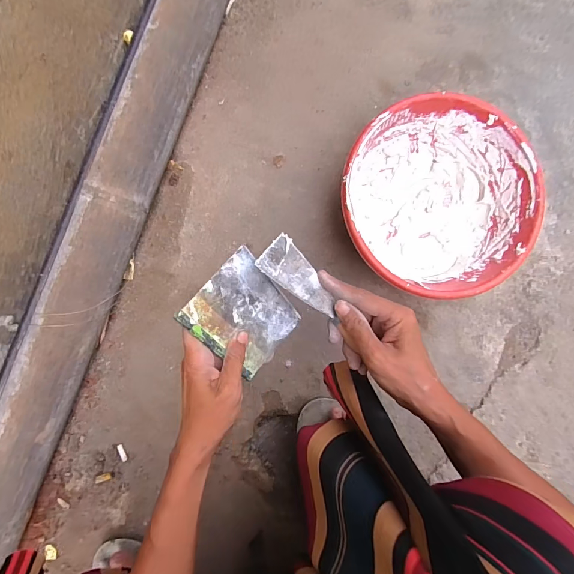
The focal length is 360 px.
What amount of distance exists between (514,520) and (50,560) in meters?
0.626

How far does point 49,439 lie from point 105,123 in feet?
1.364

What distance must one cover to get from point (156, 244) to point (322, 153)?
0.287 m

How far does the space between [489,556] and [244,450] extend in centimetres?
42.3

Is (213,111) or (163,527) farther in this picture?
(213,111)

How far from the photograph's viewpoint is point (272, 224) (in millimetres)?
539

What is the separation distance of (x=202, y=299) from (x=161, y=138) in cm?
27.5

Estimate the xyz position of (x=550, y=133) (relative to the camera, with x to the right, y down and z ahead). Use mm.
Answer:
(417, -243, 565)

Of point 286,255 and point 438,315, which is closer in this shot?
point 286,255

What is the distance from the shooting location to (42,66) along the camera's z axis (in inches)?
13.79

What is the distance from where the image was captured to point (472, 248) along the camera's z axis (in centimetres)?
53.5

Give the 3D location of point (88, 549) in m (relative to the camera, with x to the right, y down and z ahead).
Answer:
(-0.288, 0.382, 0.518)

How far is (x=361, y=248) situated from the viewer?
450 mm

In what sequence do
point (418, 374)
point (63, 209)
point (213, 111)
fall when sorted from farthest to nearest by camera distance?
1. point (213, 111)
2. point (63, 209)
3. point (418, 374)

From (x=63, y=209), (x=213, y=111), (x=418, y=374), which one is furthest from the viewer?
(x=213, y=111)

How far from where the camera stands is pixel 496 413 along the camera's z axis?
0.545m

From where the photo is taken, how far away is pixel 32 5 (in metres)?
0.317

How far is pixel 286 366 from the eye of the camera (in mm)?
541

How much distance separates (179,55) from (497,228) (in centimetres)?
50.1

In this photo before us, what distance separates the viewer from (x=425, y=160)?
54.6cm

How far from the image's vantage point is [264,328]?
37.3 cm

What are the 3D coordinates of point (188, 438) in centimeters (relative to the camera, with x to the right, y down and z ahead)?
(-8.9, 13.6, 32.0)

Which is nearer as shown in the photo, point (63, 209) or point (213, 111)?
point (63, 209)
